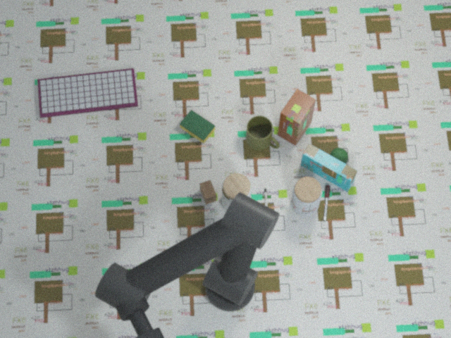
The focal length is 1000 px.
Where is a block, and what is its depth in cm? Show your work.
Location: (208, 192)
Opposite edges: (203, 181), (212, 202)
Apparent size = sqrt((212 - 203)^2 + (202 - 181)^2) = 23 px
Real size: about 6.7 cm
Distance from the camera = focal length * real size / apparent size = 1000 * 6.7 / 23 = 291.3 cm
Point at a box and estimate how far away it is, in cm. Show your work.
Location: (328, 167)
Opposite edges: (303, 153), (353, 181)
Apparent size = sqrt((353 - 303)^2 + (181 - 153)^2) = 57 px
Real size: about 16.6 cm
Distance from the camera = focal length * real size / apparent size = 1000 * 16.6 / 57 = 291.2 cm
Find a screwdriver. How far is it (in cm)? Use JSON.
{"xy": [326, 196], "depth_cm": 294.0}
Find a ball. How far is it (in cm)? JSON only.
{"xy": [340, 154], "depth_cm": 294.5}
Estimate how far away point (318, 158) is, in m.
2.904
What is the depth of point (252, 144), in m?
2.981
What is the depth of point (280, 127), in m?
2.970
